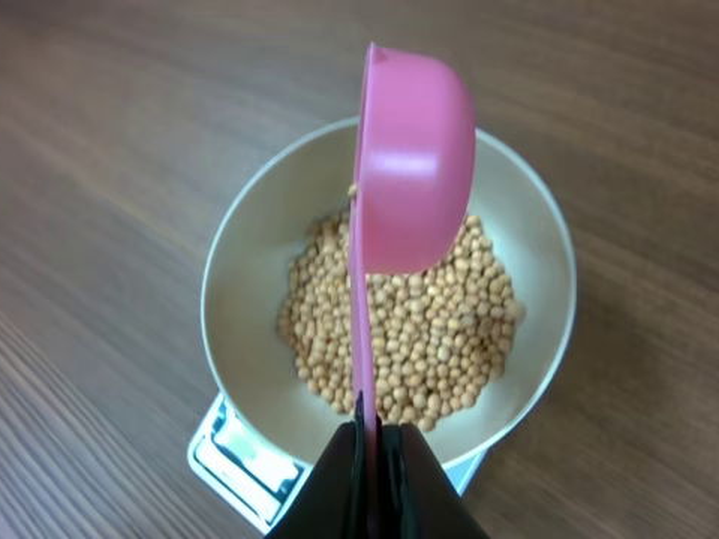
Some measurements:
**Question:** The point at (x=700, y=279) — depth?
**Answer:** Approximately 269 mm.

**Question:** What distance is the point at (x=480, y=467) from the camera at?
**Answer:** Approximately 270 mm.

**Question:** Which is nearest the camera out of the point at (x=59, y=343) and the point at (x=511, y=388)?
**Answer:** The point at (x=511, y=388).

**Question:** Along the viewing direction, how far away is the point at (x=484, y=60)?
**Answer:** Approximately 357 mm.

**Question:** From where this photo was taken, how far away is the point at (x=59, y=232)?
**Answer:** Approximately 414 mm.

